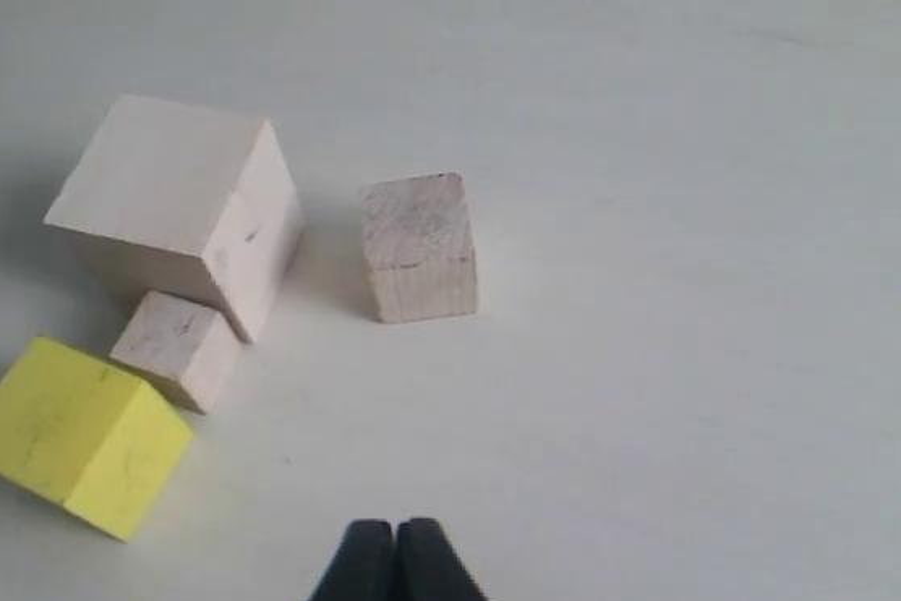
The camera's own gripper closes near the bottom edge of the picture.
From the fingertips, the distance to the tiny wood cube @ [177, 340] comes to 269 millimeters.
Distance from the fingertips to the yellow cube @ [72, 428]: 247 millimeters.
